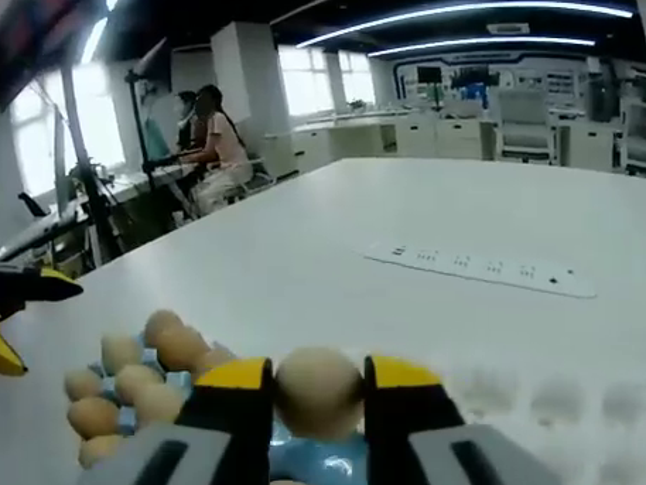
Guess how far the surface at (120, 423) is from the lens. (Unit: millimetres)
136

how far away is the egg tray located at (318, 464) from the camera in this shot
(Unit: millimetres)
131

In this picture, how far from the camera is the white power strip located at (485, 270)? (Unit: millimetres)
301

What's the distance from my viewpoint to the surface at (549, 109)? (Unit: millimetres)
1531

